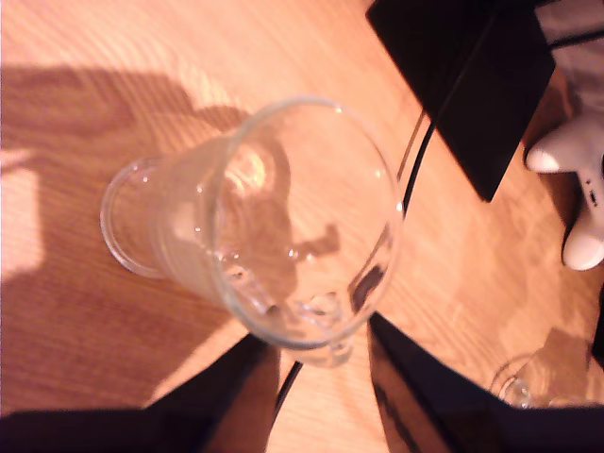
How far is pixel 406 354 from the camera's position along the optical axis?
10.0 cm

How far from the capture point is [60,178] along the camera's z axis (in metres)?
0.171

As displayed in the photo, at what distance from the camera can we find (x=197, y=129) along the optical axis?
0.206 m

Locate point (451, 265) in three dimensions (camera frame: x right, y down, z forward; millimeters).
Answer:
(109, 24, 336)

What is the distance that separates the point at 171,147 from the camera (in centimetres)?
19.8

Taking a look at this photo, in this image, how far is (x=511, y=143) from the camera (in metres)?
0.378

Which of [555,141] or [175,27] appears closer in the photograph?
[175,27]

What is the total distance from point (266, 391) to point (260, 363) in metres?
0.012

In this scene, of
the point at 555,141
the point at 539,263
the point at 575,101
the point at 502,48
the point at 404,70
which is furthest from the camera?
the point at 575,101

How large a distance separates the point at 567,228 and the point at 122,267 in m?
0.455

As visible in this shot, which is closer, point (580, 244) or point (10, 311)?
point (10, 311)

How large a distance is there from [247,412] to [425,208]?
0.248m

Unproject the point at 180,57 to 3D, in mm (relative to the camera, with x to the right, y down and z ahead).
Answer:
(-61, -83, 200)

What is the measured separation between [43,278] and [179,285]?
5.4cm

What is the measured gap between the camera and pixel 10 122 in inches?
6.33

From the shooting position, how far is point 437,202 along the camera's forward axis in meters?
0.324

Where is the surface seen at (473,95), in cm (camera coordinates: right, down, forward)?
(12.7, -11.1, 34.0)

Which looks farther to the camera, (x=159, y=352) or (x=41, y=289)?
(x=159, y=352)

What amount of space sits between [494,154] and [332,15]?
189 mm

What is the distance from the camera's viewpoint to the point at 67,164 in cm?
17.2

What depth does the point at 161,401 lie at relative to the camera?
8.3 cm

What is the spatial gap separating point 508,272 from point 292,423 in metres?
0.251

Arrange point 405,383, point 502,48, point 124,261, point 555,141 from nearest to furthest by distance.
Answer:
point 405,383 < point 124,261 < point 502,48 < point 555,141
